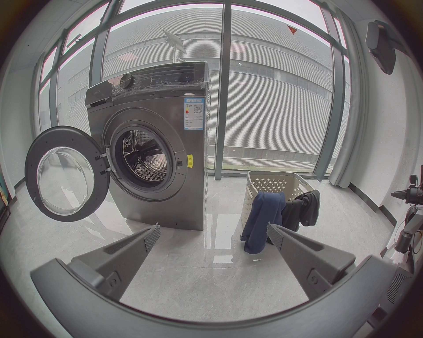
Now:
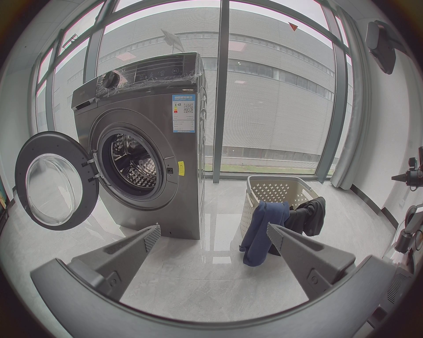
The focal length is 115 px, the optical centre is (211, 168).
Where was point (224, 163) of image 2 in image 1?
[225, 162]
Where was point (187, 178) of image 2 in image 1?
[194, 170]
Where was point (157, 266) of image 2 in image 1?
[163, 255]
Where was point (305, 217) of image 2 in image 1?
[300, 207]
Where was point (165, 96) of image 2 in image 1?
[178, 99]
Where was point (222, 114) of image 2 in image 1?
[224, 114]
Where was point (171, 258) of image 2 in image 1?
[177, 248]
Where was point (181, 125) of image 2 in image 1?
[191, 123]
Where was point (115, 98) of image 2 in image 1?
[132, 98]
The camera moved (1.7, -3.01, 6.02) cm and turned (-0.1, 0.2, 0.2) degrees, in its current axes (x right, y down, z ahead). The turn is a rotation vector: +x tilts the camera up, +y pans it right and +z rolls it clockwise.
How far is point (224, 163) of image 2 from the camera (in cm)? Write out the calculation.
Match in image 1: (225, 162)
Lens distortion: small
With the camera's turn undone = (225, 162) rotated by (0.1, -0.2, -0.2) degrees = (225, 162)
Parallax in x = 225 - 224 = 1 px, too small to triangulate
Depth by eye ~ 125.7 cm
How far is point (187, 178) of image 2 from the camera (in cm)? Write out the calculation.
Match in image 1: (194, 170)
Lens distortion: small
With the camera's turn undone = (194, 170) rotated by (0.1, -0.2, -0.2) degrees = (194, 170)
Parallax in y = 170 - 178 = -8 px, too small to triangulate
Depth by eye ~ 40.2 cm
